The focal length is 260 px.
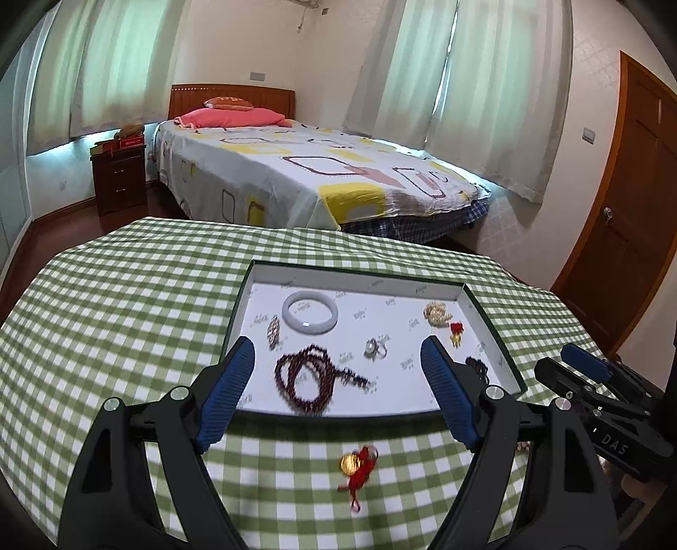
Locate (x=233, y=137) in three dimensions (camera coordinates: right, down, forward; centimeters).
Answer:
(-52.3, -67.5, 109.9)

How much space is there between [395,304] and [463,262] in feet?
1.05

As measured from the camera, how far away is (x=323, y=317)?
1.062ft

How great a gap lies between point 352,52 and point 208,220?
211.1 cm

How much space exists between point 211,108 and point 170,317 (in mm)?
2107

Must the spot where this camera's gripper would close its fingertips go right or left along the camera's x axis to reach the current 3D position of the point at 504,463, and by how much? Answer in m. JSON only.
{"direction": "right", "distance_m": 0.043}

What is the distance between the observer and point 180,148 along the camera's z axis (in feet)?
3.61

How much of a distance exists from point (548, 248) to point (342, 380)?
175.2 centimetres

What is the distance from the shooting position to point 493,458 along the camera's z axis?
0.151 ft

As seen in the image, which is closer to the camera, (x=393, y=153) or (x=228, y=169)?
(x=228, y=169)

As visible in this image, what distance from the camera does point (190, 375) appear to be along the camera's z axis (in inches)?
8.50

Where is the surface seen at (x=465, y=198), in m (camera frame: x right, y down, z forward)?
(0.674, -0.399, 1.232)

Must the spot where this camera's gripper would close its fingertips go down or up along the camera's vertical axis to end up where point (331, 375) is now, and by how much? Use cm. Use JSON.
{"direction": "down", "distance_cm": 6.8}

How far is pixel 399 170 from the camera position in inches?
40.62

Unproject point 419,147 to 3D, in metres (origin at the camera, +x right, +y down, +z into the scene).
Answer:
(0.591, -0.923, 1.701)

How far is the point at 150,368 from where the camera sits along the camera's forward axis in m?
0.20

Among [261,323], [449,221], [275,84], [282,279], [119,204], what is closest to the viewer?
[261,323]

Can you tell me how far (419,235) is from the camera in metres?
0.99

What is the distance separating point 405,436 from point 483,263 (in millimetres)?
542

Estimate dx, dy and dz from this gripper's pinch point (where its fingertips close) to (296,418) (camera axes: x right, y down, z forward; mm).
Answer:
(-33, 80, 51)

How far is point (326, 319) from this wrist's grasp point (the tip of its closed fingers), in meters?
0.19

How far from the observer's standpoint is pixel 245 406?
0.20m

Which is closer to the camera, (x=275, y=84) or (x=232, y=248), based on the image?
(x=232, y=248)

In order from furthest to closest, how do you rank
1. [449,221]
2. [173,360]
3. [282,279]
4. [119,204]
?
1. [119,204]
2. [449,221]
3. [282,279]
4. [173,360]

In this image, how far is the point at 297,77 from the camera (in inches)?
89.95

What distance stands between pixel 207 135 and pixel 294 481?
1.49m
